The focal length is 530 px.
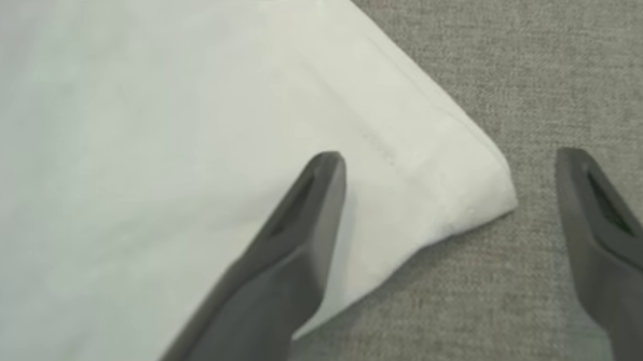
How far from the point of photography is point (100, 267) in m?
0.120

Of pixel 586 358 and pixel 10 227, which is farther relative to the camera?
pixel 10 227

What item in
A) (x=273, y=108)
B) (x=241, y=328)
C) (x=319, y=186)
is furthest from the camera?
(x=273, y=108)

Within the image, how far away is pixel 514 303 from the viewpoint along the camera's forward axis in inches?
4.03

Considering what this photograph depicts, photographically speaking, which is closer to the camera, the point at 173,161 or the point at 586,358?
the point at 586,358

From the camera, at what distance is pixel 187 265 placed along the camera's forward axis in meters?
0.117

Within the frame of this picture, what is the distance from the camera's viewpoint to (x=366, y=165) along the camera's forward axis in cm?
11.9

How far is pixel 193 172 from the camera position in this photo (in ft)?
0.409

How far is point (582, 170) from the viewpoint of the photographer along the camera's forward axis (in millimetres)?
91

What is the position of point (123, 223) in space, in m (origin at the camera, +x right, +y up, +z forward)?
(-0.040, -0.009, 0.123)

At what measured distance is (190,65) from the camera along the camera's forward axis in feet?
0.457

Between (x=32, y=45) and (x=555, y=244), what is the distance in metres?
0.134

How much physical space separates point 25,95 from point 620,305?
13.6cm

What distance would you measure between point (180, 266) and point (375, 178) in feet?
0.142

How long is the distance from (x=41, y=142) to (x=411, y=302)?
91mm

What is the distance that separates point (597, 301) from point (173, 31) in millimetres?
119

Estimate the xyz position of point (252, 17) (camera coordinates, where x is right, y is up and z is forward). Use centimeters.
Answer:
(-1.8, 4.4, 14.5)

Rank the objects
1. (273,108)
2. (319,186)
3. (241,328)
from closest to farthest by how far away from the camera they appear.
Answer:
(241,328), (319,186), (273,108)

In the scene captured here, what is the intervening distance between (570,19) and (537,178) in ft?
0.167

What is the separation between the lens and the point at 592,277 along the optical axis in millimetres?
80

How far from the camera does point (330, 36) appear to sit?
0.138 meters

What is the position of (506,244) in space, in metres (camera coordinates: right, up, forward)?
(0.038, -0.014, 0.108)

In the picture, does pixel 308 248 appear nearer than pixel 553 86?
Yes
